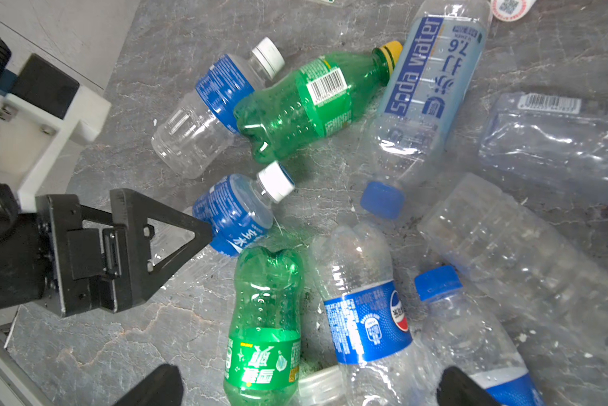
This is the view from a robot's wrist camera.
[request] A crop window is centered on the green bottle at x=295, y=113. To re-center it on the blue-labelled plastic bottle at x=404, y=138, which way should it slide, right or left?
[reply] right
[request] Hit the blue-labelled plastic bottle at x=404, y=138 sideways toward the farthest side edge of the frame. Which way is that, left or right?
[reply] left
